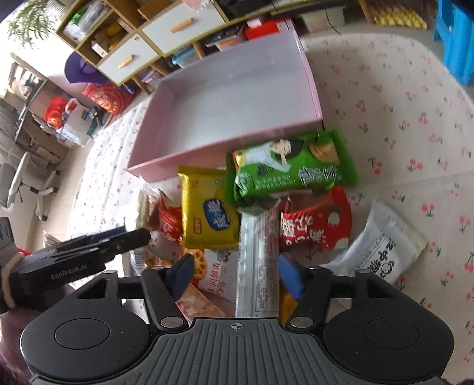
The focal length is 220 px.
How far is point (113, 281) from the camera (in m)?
0.075
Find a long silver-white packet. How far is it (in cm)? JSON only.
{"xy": [257, 266], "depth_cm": 17.0}
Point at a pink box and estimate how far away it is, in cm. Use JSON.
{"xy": [251, 94], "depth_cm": 28.7}
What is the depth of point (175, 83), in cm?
34.9
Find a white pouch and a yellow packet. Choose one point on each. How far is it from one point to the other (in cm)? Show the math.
White pouch: pixel (389, 245), depth ≈ 14.1 cm
Yellow packet: pixel (211, 226), depth ≈ 20.0 cm
Difference in the image plane ≈ 14.3 cm
Depth difference = 20.0 − 14.1 = 5.9 cm
Total distance = √(difference in the image plane² + depth difference²) = √(14.3² + 5.9²) = 15.5 cm
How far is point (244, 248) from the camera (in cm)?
18.2
